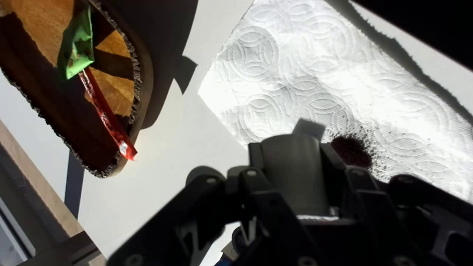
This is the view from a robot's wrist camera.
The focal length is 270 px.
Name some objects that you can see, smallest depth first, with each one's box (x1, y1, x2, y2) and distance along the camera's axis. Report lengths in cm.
dark red powder pile: [331, 136, 372, 168], 27.0 cm
white paper towel: [199, 0, 473, 201], 28.6 cm
red plastic wrapper: [78, 67, 137, 160], 35.9 cm
green plastic wrapper: [58, 7, 94, 79], 40.0 cm
wooden tray: [0, 0, 153, 178], 50.9 cm

